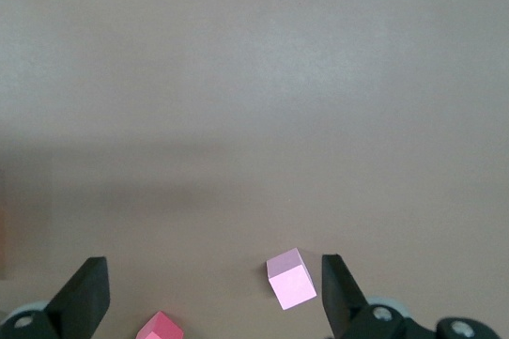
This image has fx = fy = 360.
Question: Edge to edge, how wide is the loose pink cube @ x=291, y=279 (inches)? Digits only.
Answer: 2.5

Question: Depth to the loose pink cube @ x=291, y=279, please. Give it in inches. Digits only.
Answer: 23.0

Question: what is distance between the red cube @ x=159, y=333 and the loose pink cube @ x=291, y=279
Give it in inches. Digits only.
Answer: 9.5

